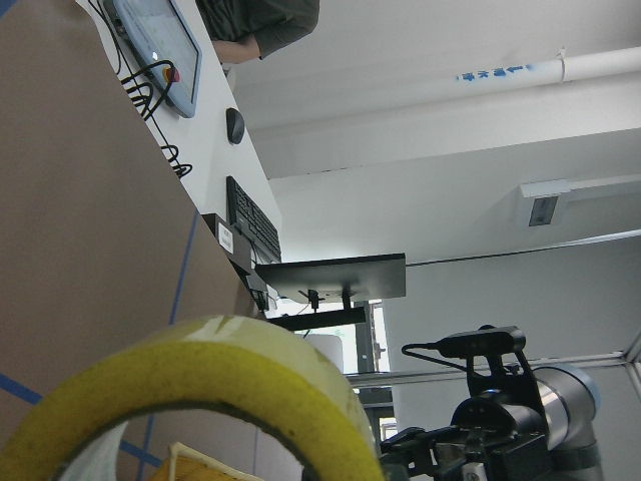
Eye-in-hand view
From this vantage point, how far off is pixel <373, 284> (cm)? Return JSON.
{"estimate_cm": 115.1}
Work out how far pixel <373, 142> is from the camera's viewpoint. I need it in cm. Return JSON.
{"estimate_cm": 250.0}
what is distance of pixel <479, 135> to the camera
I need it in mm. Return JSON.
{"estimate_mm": 2397}
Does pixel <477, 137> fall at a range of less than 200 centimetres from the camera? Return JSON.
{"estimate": false}
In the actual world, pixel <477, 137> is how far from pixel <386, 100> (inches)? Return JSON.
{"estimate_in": 20.9}
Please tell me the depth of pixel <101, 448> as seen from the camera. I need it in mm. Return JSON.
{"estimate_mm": 153}
